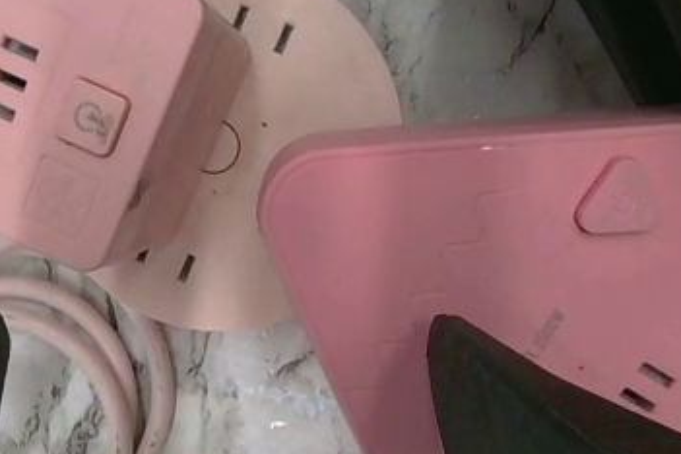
**Question:** From the gripper's point of view, is the round peach socket disc more than 11 mm off center from its aim line? Return JSON.
**Answer:** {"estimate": true}

**Question:** Where is the round peach socket disc relative to the pink square adapter cube at column 53, row 92 in the image, left or right? Return JSON.
**Answer:** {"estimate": "right"}

**Question:** Down or up in the picture: which way must the round peach socket disc go to end up at the pink power strip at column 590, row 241? Return JSON.
**Answer:** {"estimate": "down"}

**Question:** The round peach socket disc is the target. Which way does the pink power strip have to move in the image to reach it, right or left? Return JSON.
**Answer:** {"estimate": "left"}

**Question:** Looking at the frame, which way is the pink power strip from the pink square adapter cube at column 53, row 92, up or down? Return JSON.
**Answer:** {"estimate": "down"}

